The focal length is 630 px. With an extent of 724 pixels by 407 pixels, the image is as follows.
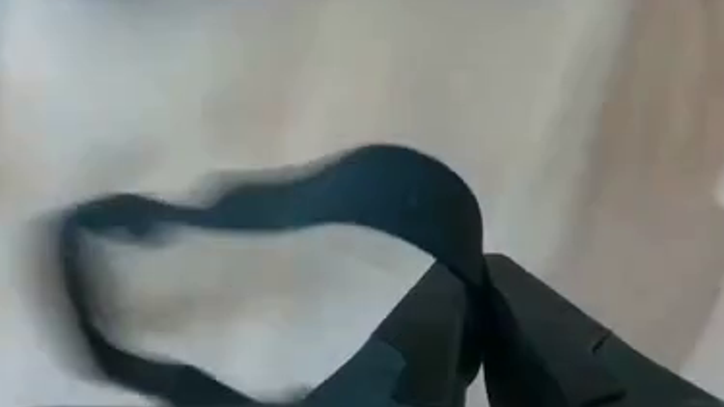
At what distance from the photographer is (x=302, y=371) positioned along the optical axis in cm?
18.7

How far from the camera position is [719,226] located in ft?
0.479

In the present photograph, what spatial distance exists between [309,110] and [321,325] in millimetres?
61

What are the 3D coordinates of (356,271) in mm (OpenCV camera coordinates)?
(-1, 18, 173)

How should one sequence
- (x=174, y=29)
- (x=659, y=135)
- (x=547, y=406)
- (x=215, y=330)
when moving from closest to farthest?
(x=547, y=406) → (x=659, y=135) → (x=174, y=29) → (x=215, y=330)

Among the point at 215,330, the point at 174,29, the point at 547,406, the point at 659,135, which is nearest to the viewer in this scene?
the point at 547,406

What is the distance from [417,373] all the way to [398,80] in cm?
10.3

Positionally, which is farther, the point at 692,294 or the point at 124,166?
the point at 124,166

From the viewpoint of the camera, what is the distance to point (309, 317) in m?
0.181

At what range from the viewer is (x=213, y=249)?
0.599ft

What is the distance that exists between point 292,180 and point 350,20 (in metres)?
0.045

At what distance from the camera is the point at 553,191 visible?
0.505ft

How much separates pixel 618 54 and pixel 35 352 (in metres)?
0.194

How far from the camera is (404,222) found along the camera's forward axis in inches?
6.53

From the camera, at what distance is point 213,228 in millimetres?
181

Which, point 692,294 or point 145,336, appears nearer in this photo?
point 692,294

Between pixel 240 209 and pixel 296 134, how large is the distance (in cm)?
2.8

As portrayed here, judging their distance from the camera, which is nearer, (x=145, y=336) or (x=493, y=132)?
(x=493, y=132)

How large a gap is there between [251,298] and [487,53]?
95 millimetres

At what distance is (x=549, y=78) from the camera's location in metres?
0.146

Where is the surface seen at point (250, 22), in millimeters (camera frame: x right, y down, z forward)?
(-28, -46, 161)

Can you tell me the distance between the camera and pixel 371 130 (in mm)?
161

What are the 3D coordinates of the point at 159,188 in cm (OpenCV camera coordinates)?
(-5.6, -0.5, 18.1)
